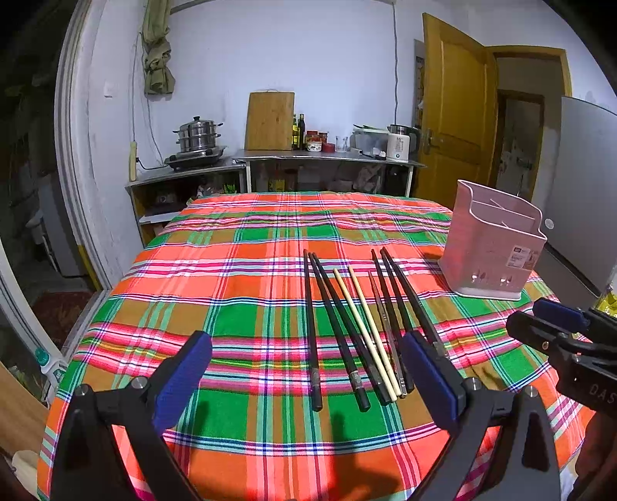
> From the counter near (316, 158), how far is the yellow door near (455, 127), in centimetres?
110.6 centimetres
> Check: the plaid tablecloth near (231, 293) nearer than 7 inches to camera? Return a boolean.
false
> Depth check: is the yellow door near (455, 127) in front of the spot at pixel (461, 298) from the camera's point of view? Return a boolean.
false
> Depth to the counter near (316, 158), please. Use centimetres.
120.0 centimetres
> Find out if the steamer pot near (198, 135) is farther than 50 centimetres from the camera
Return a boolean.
true
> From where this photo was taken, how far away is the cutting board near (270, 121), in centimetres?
138.1 centimetres
